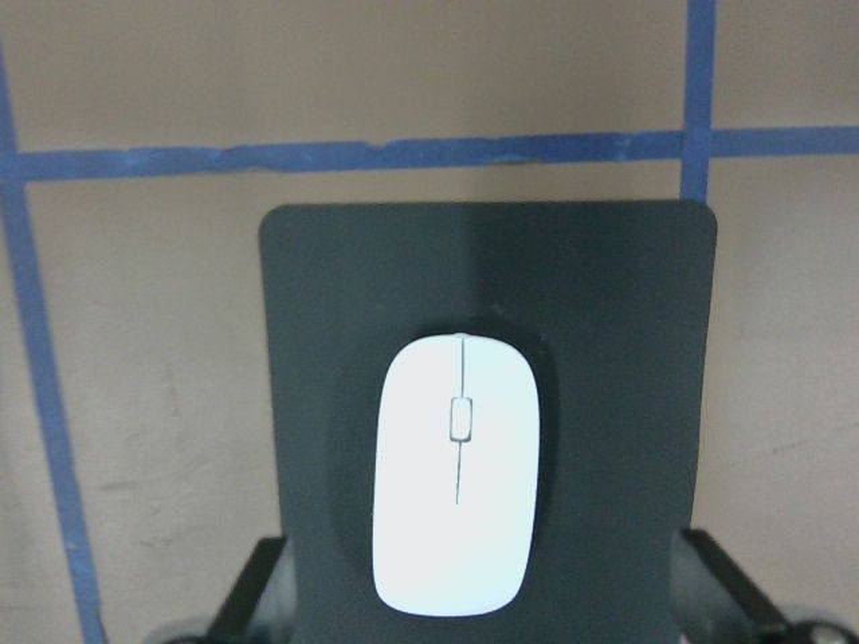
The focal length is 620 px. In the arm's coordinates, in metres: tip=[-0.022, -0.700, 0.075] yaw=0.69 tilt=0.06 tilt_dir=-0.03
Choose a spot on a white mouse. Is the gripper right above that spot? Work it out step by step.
White mouse: at (458, 443)
Spot straight below the gripper: (458, 462)
Gap right in the picture ≈ 0.001 m
Gap up in the picture ≈ 0.007 m
Picture right, in the arm's axes = (cos(yaw), sin(yaw)) = (cos(0.69), sin(0.69)) = (0.771, 0.637)
Picture up, in the arm's axes = (-sin(yaw), cos(yaw)) = (-0.637, 0.771)
Move = gap right × picture right + gap up × picture up = 0.001 × (0.771, 0.637) + 0.007 × (-0.637, 0.771) = (-0.004, 0.006) m
Target = tip + move = (-0.022, -0.700) + (-0.004, 0.006) = (-0.026, -0.694) m
Length of the move = √((-0.004)² + 0.006²) = 0.007 m
Lined up (within 0.02 m)? 0.007 < 0.02, so yes
